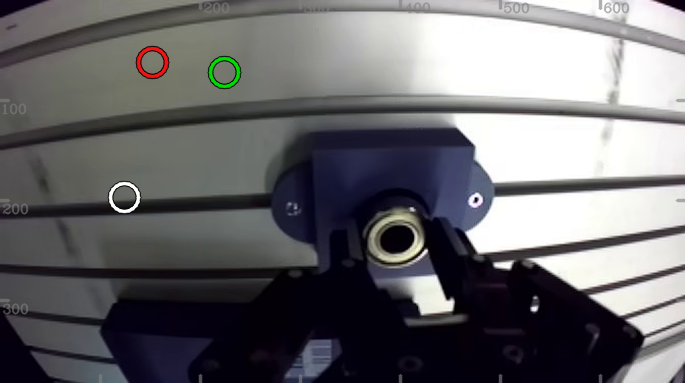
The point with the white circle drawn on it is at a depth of 20.1cm.
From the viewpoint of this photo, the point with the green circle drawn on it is 17.2cm away.
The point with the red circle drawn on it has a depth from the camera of 16.6cm.
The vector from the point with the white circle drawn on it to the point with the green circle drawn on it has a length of 9.3cm.
